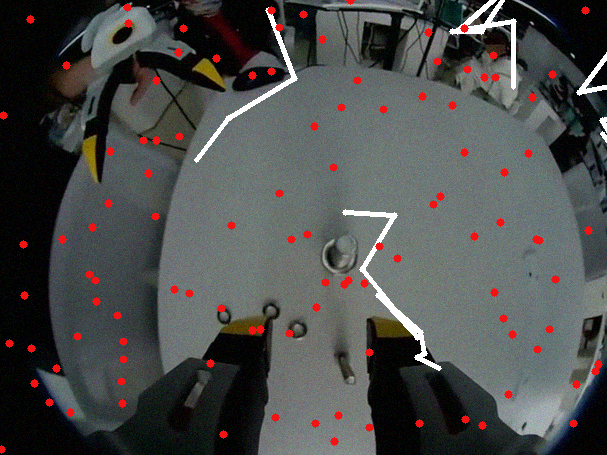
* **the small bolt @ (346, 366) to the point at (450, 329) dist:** 13.6 centimetres.
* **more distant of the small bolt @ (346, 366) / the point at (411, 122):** The point at (411, 122).
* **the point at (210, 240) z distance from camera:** 22.2 centimetres.
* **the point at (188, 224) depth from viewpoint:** 23.1 centimetres.
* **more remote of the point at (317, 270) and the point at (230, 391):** The point at (317, 270).
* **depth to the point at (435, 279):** 19.7 centimetres.
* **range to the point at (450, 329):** 17.6 centimetres.
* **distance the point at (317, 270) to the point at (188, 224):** 17.7 centimetres.
